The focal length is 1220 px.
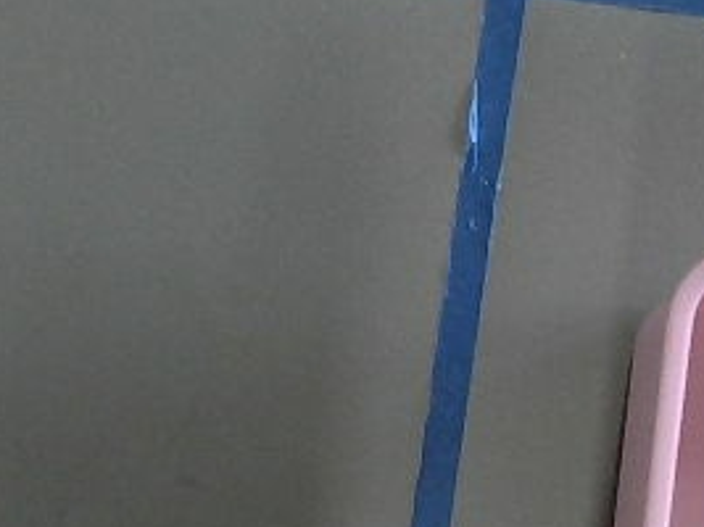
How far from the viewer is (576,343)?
11.91 inches

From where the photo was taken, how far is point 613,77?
30.4cm

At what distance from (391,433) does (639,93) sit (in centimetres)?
10.6

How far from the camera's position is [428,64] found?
308mm

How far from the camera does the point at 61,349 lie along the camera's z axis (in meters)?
0.315

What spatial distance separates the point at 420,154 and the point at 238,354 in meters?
0.068

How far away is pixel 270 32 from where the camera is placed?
31.3 centimetres

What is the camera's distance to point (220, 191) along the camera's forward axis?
1.026 feet

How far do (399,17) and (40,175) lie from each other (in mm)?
99

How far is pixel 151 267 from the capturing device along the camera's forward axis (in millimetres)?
314

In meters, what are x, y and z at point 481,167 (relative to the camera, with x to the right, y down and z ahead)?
(0.033, -0.024, 0.306)

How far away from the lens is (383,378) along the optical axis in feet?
1.008

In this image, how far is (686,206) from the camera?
0.301 m

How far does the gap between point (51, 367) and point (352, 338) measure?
7.7 centimetres

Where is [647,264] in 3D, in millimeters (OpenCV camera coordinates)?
(74, 0, 302)

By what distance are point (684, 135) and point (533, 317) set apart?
59mm

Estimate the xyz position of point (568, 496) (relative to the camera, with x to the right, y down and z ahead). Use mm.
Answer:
(54, 59, 302)
